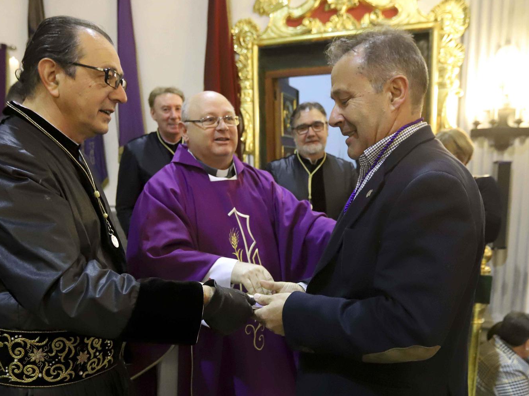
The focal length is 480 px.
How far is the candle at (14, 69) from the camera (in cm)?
527.3
